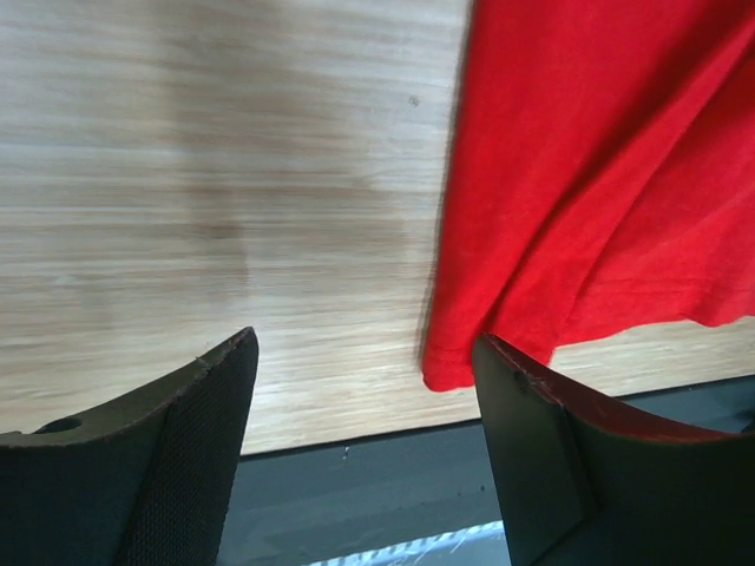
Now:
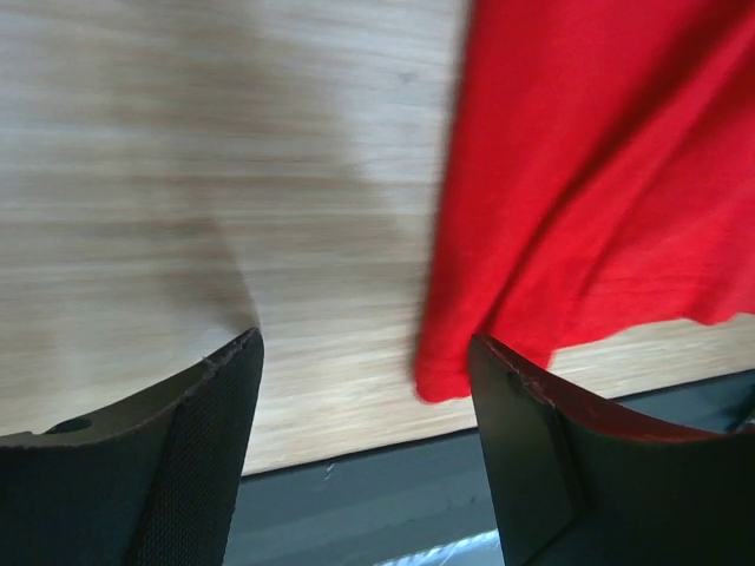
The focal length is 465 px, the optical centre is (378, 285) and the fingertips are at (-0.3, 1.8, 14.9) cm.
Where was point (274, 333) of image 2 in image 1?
[295, 323]
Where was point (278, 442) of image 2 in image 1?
[300, 422]
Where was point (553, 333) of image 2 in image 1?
[554, 329]
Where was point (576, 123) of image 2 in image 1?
[566, 138]
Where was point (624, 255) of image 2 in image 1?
[621, 257]
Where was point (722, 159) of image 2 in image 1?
[710, 172]
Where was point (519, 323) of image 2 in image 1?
[520, 320]
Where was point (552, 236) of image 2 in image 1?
[550, 239]
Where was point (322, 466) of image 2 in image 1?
[339, 447]
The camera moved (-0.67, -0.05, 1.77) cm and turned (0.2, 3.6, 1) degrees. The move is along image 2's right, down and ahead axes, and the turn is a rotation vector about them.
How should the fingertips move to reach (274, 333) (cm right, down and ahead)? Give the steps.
In image 1: (295, 323)
Lens distortion: small
With the camera's turn undone = (295, 323) rotated by (-0.2, -3.6, -1) degrees = (265, 327)
Disparity in x = 265 - 274 = -9 px, too small to triangulate
Estimated depth: about 15.0 cm
Right of the camera = (x - centre x) * depth / focal length = (274 - 378) * 15.0 / 465 = -3.4 cm
Down from the camera = (y - centre y) * depth / focal length = (333 - 285) * 15.0 / 465 = 1.5 cm
Offset = (right, down, depth) - fingertips = (-3.4, 1.5, 15.0) - (-0.3, 1.8, 14.9) = (-3.1, -0.3, 0.1) cm
Between the fingers? maybe
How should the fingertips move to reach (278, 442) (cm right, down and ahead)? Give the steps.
In image 1: (300, 422)
Lens distortion: small
With the camera's turn undone = (300, 422) rotated by (-0.2, -3.6, -1) degrees = (272, 427)
Disparity in y = 427 - 442 = -15 px
Pixels from centre = 427 - 285 = 142 px
Depth = (focal length * move down - pixels from centre * move ahead) / disparity = (465 * (-0.05) - 142 * 1.77) / (-15) = (-23.25 - 251.34) / (-15) = -274.59 / (-15) = 18.3 cm
Right of the camera = (x - centre x) * depth / focal length = (278 - 378) * 18.3 / 465 = -3.9 cm
Down from the camera = (y - centre y) * depth / focal length = (442 - 285) * 18.3 / 465 = 6.2 cm
Offset = (right, down, depth) - fingertips = (-3.9, 6.2, 18.3) - (-0.3, 1.8, 14.9) = (-3.6, 4.4, 3.4) cm
Between the fingers? no
